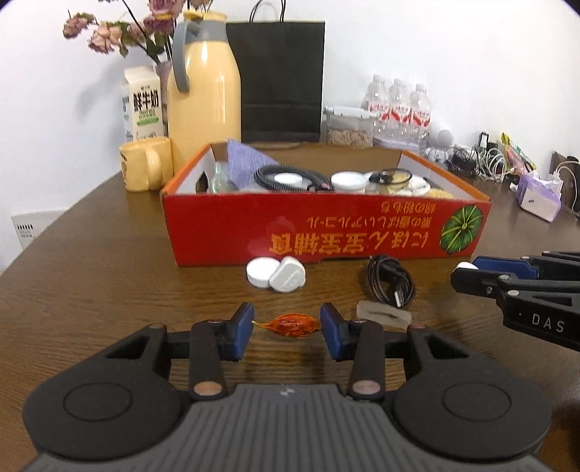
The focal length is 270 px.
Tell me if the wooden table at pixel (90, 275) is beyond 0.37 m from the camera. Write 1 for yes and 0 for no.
0
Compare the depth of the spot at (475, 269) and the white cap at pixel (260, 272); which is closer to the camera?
The spot at (475, 269)
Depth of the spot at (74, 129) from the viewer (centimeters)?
Roughly 59.1 cm
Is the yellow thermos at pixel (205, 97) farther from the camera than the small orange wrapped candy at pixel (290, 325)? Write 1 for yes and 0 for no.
1
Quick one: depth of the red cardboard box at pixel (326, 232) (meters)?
Roughly 0.229 m
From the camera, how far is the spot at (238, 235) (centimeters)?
Roughly 22.2 cm
